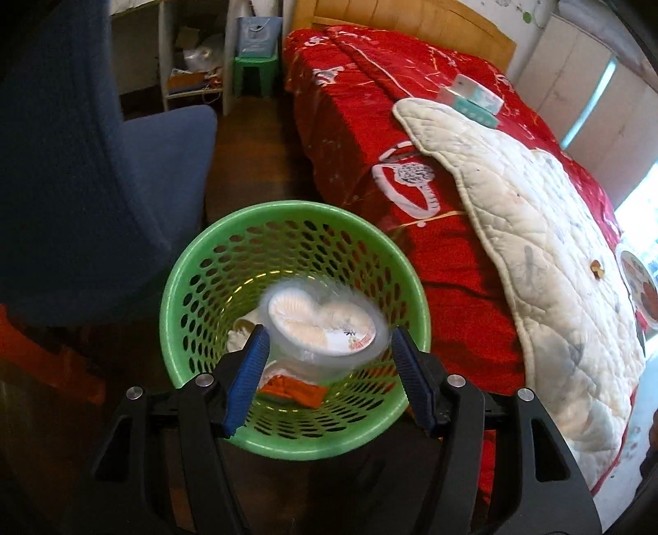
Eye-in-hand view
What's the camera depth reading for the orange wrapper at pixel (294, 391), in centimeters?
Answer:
33 cm
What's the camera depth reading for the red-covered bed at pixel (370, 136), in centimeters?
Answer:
43 cm
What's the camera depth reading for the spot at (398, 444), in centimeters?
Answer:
21 cm
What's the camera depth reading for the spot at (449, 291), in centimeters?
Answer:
28 cm
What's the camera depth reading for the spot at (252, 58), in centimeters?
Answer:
108 cm
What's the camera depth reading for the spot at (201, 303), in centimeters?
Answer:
27 cm
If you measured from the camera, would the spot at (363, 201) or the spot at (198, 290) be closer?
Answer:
The spot at (198, 290)
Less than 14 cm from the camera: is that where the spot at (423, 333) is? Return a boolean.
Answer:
False
